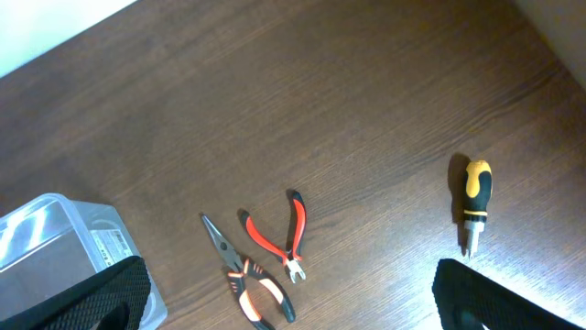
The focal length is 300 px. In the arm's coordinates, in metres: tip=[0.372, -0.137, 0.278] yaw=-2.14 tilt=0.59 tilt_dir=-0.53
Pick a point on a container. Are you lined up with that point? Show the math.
Container: pixel (66, 238)
Where the gripper would land: (297, 229)
Gap right in the image ≈ -0.301 m
Gap up in the image ≈ -0.016 m
Image right, in the arm's axes = (cos(yaw), sin(yaw)) = (cos(-2.14), sin(-2.14)) = (-0.539, -0.842)
Image up, in the arm's axes = (-sin(yaw), cos(yaw)) = (0.842, -0.539)
Move = gap right × image right + gap up × image up = -0.301 × (-0.539, -0.842) + (-0.016) × (0.842, -0.539) = (0.149, 0.262) m
Goal = tip + move = (0.372, -0.137) + (0.149, 0.262) = (0.521, 0.125) m
Distance to move = √(0.149² + 0.262²) = 0.301 m
Lined up (within 0.02 m)? 0.301 ≥ 0.02, so no
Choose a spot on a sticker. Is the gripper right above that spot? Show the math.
Sticker: pixel (108, 238)
Where the gripper would land: (297, 229)
Gap right in the image ≈ -0.207 m
Gap up in the image ≈ -0.010 m
Image right, in the arm's axes = (cos(yaw), sin(yaw)) = (cos(-2.14), sin(-2.14)) = (-0.539, -0.842)
Image up, in the arm's axes = (-sin(yaw), cos(yaw)) = (0.842, -0.539)
Move = gap right × image right + gap up × image up = -0.207 × (-0.539, -0.842) + (-0.010) × (0.842, -0.539) = (0.103, 0.180) m
Goal = tip + move = (0.372, -0.137) + (0.103, 0.180) = (0.475, 0.043) m
Distance to move = √(0.103² + 0.180²) = 0.207 m
Lined up (within 0.02 m)? 0.207 ≥ 0.02, so no
